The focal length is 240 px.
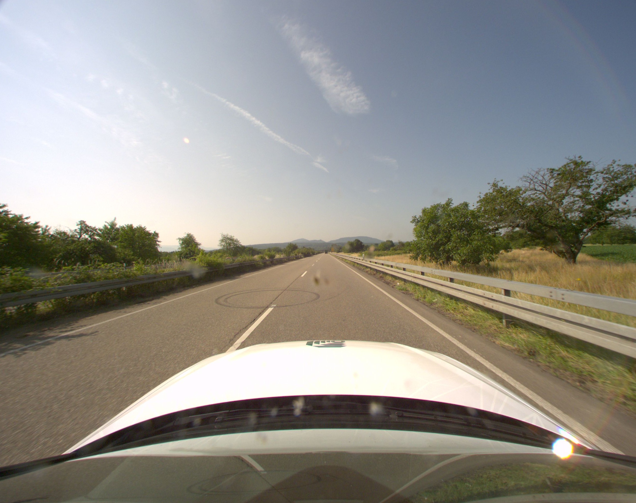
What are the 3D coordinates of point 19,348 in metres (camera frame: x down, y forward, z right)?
(1.64, 4.03, -5.13)

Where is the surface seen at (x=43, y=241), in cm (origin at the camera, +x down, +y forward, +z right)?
(-77, 2112, -2475)

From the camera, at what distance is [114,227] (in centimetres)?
4316

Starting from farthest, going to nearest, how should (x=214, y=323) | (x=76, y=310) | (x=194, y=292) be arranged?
(x=194, y=292) → (x=76, y=310) → (x=214, y=323)

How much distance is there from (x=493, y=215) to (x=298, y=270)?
19.0 metres

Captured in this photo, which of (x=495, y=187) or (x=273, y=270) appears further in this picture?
(x=495, y=187)

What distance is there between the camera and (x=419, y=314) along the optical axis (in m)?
5.61

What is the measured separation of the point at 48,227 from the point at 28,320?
31790 millimetres

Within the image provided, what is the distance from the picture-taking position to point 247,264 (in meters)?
21.0

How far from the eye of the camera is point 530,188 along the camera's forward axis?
20.7 meters

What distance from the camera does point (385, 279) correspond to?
43.0 feet

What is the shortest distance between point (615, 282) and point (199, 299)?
18909mm

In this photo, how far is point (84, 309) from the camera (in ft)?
23.1

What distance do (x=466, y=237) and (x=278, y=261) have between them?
79.6ft

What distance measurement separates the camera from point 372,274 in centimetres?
1638

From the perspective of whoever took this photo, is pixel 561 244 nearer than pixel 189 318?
No

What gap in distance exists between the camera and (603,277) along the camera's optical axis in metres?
13.9

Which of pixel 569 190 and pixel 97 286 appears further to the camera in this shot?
pixel 569 190

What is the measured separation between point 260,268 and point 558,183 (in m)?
27.4

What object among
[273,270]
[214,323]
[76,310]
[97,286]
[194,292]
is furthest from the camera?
[273,270]

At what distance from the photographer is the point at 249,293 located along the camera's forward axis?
8950 mm

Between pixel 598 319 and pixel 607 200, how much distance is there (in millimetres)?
28800

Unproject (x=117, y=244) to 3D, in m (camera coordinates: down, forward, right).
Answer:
(-0.86, 36.58, -31.57)
